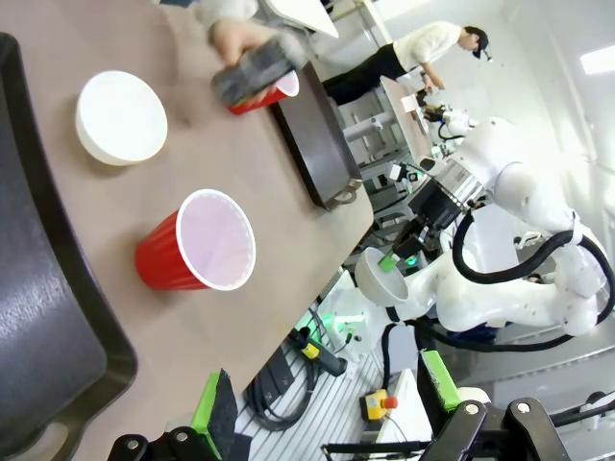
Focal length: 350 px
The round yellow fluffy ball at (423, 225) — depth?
Not in view
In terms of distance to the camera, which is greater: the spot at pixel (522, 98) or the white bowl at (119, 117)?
The spot at pixel (522, 98)
